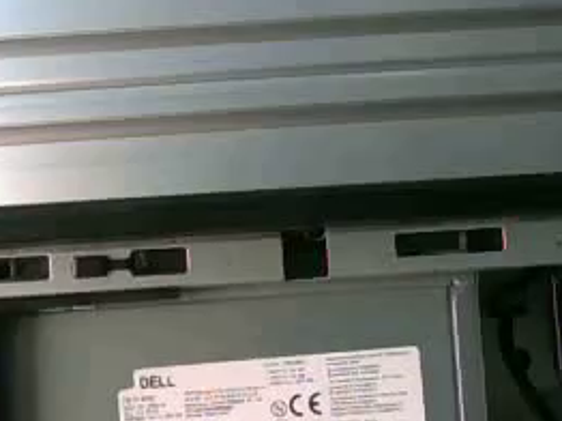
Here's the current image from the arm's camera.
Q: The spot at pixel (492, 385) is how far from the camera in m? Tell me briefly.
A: That's 0.356 m.
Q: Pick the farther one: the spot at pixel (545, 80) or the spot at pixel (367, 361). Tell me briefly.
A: The spot at pixel (545, 80) is further.
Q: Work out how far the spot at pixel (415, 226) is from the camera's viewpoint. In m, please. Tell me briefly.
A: Roughly 0.209 m from the viewpoint.
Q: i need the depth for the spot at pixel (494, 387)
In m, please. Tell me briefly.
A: 0.356 m or so.
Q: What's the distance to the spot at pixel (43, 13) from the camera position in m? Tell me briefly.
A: The camera is 0.398 m from the spot at pixel (43, 13).
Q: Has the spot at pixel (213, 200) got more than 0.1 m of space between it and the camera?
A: Yes
